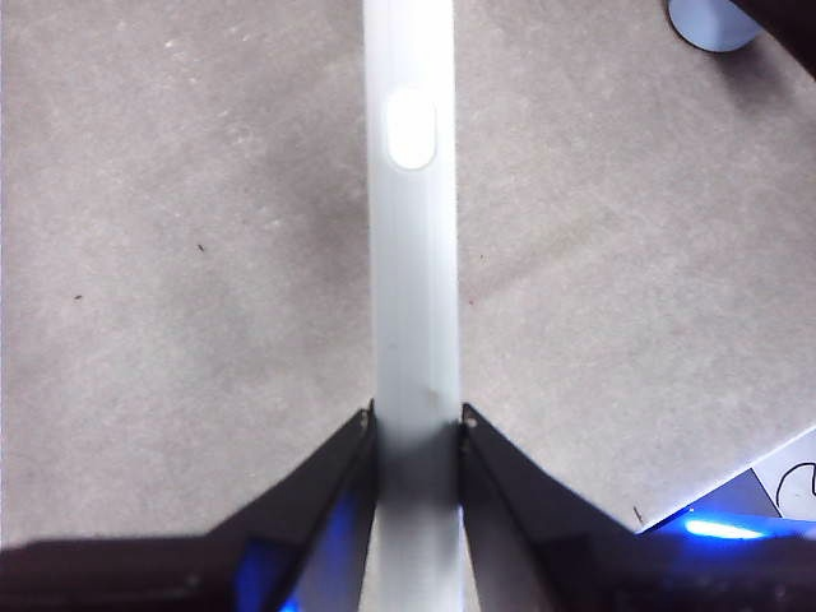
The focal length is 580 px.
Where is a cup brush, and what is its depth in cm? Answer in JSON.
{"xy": [411, 228], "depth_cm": 11.5}
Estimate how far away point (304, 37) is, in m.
0.36
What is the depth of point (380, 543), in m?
0.12
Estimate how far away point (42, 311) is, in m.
0.33
